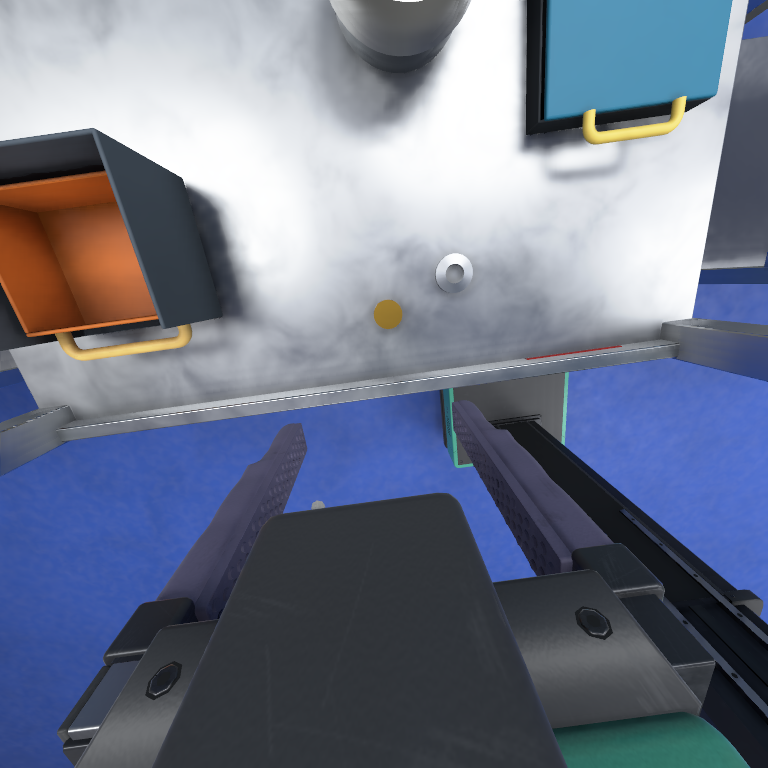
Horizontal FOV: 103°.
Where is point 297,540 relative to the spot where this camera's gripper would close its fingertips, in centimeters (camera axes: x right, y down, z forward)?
(-0.9, -0.1, -12.5)

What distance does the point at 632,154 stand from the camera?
0.27 m

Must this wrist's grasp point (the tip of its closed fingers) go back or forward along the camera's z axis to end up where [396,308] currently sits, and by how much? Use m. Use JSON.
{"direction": "forward", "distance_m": 0.128}

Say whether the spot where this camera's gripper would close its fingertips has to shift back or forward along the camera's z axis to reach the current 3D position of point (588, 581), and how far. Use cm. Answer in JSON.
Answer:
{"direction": "back", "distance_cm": 11.4}

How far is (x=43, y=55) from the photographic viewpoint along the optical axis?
23.8 centimetres

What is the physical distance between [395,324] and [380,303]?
0.03 metres

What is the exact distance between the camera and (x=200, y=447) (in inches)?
50.94

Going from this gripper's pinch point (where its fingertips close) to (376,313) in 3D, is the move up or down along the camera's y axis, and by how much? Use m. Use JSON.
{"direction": "up", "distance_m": 0.091}

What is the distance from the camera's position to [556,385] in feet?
3.30

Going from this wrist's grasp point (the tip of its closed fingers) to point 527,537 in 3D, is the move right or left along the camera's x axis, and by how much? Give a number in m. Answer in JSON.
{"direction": "right", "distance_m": 0.043}

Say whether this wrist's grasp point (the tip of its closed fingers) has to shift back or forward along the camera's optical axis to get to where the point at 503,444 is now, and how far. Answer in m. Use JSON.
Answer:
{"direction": "back", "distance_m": 0.050}

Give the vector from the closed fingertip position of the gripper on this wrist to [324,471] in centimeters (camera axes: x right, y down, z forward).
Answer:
(-26.0, 36.4, 118.5)

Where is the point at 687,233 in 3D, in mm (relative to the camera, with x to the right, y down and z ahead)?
(293, -146, 295)

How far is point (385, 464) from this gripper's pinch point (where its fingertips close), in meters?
1.23

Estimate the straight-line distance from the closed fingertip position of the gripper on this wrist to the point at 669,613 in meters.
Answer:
0.12

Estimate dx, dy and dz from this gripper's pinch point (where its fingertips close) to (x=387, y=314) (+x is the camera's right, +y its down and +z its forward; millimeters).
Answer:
(6, -90, 130)

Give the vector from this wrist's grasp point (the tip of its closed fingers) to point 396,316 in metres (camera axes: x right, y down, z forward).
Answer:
(0.015, -0.089, 0.131)

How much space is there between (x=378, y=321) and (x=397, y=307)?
0.074 feet

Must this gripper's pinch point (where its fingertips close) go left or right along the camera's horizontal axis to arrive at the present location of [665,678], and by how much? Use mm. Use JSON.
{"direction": "right", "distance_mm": 40}

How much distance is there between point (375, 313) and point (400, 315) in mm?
24
